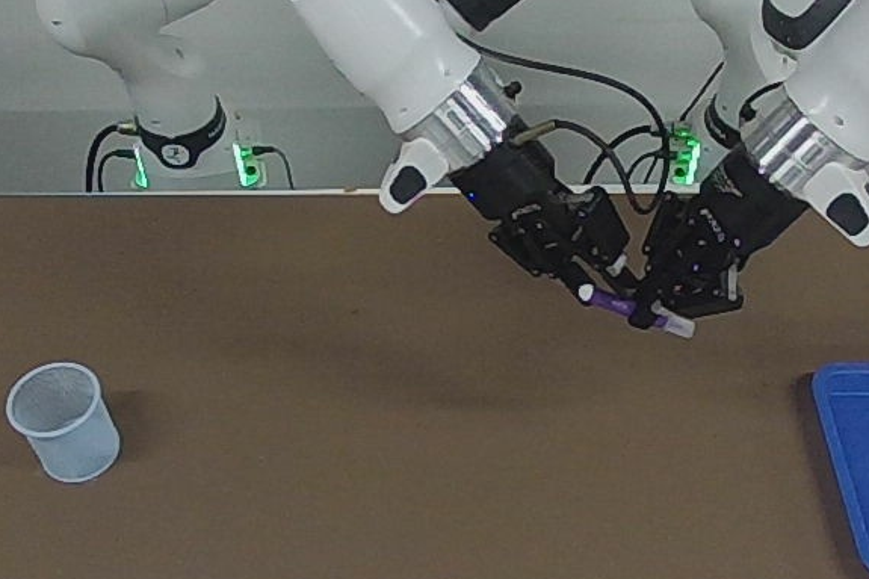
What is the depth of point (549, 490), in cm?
98.8
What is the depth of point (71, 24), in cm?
107.2
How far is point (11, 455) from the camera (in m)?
0.99
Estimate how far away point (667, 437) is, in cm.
102.8
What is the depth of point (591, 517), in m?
0.97
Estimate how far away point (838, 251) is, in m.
1.18
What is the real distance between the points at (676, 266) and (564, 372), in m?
0.33
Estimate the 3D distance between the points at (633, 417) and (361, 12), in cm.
56.1
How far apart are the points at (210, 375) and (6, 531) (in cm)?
26.4
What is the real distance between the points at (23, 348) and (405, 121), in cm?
63.1
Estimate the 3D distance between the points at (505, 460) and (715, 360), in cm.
28.3
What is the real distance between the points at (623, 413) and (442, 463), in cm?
21.4
